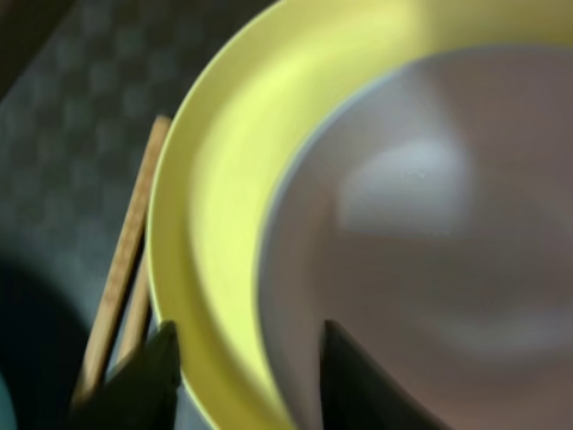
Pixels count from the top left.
How far does the hand need to go straight ahead to be even with the white bowl seen at <448, 233>? Roughly is fine.
roughly 5 cm
From the wrist camera view, is the white bowl seen at <448, 233> on the gripper's left side? Write 1 for yes and 0 for no.
0
Figure out the three-component gripper-frame offset to the yellow plate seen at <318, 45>. Roughly is fine.
right: 3 cm, then up: 7 cm, then forward: 7 cm
